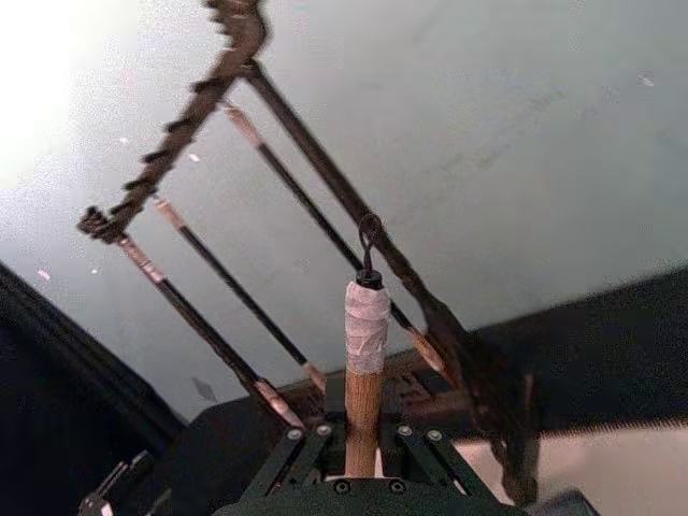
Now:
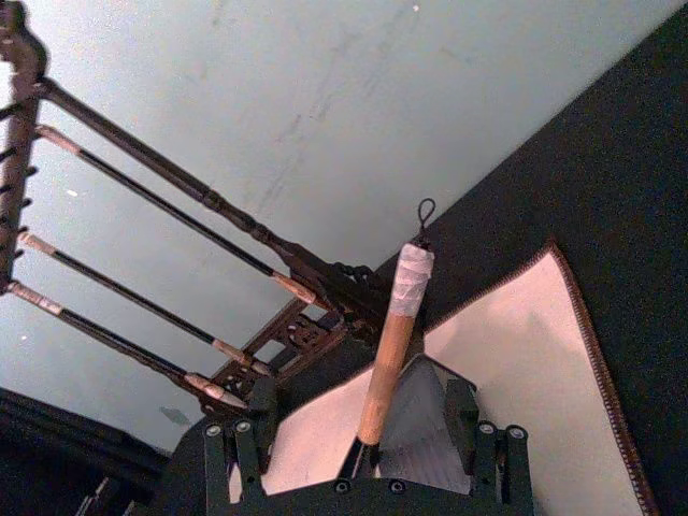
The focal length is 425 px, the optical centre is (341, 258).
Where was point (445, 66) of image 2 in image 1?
[653, 152]
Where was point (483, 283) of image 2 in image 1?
[634, 409]
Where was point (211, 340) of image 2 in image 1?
[302, 361]
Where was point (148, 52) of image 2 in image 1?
[329, 47]
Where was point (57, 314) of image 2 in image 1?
[157, 282]
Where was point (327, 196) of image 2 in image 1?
[454, 242]
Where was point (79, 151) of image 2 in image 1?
[260, 144]
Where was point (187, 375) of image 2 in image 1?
[259, 382]
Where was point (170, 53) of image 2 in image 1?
[351, 54]
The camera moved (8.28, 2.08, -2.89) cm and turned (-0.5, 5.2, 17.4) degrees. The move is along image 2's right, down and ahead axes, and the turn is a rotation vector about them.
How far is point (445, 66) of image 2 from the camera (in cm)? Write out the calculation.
Same point in image 1: (653, 152)
Lens distortion: small
Corrected for the turn = (653, 152) rotated by (0.5, -5.2, -17.4) degrees = (556, 76)
Disparity in x = 556 − 445 = 111 px
Pixels from centre = 556 − 341 = 215 px
Depth = (focal length × move right − pixels from centre × move ahead) ÷ disparity = (425 × 8.28 − 215 × (-2.89)) ÷ 111 = (3519 − (-621.35)) ÷ 111 = 4140.35 ÷ 111 = 37.3 cm
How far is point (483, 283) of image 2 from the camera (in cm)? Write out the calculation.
Same point in image 1: (634, 409)
Lens distortion: small
Corrected for the turn = (634, 409) rotated by (0.5, -5.2, -17.4) degrees = (609, 313)
Disparity in x = 609 − 483 = 126 px
Pixels from centre = 609 − 341 = 268 px
Depth = (focal length × move right − pixels from centre × move ahead) ÷ disparity = (425 × 8.28 − 268 × (-2.89)) ÷ 126 = (3519 − (-774.52)) ÷ 126 = 4293.52 ÷ 126 = 34.1 cm
